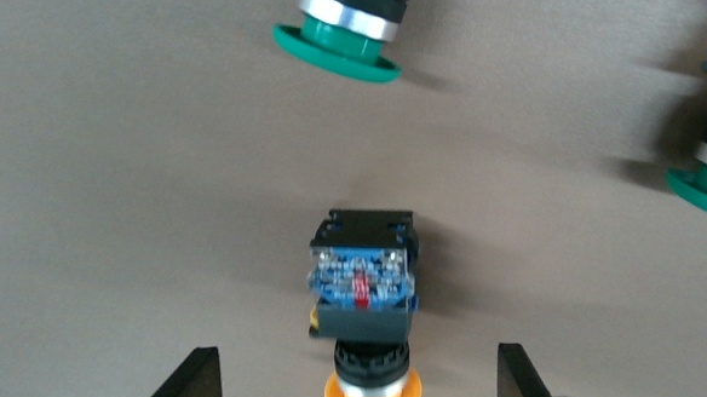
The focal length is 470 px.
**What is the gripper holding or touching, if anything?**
The gripper doesn't appear to be holding or touching anything.

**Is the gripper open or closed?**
The gripper is open, with its two fingers well apart.

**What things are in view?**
A button switch with an orange-yellow cap, two partly visible green-capped parts, two dark gripper fingers and a plain grey-beige surface.

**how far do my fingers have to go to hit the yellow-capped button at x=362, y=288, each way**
0.0 in right / 1.0 in up / 0.1 in back

